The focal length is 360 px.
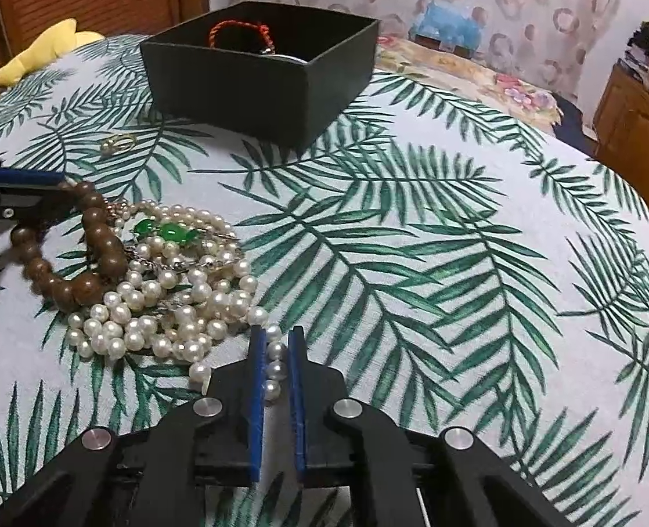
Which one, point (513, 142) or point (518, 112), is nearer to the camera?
point (513, 142)

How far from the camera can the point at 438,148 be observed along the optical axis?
0.220 m

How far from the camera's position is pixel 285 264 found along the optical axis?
0.154 metres

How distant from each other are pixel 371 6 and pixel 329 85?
1984 millimetres

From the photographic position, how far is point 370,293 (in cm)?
14.9

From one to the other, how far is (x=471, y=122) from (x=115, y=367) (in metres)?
0.281

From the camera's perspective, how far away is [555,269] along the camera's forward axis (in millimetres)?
167

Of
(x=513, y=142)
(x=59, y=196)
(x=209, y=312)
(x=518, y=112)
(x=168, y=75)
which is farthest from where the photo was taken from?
(x=518, y=112)

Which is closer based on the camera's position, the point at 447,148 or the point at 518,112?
the point at 447,148

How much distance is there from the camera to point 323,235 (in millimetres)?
166

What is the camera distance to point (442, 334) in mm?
140

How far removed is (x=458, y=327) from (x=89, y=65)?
0.434m

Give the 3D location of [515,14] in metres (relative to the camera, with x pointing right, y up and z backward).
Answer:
(1.073, 1.279, -1.355)

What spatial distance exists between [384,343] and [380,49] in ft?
4.149

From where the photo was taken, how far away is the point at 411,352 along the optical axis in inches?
5.30

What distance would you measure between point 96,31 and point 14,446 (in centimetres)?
122.0

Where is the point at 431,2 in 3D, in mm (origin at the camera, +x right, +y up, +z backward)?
(636, 1394, -1506)

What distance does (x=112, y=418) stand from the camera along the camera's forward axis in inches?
4.13

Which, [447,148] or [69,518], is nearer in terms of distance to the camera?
[69,518]

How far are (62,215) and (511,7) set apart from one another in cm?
211.4

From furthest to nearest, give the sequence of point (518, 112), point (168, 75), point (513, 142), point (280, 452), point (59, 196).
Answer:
point (518, 112)
point (513, 142)
point (168, 75)
point (59, 196)
point (280, 452)

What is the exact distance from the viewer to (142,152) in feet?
0.641

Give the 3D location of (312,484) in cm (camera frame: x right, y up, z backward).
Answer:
(-0.1, -4.8, -6.8)
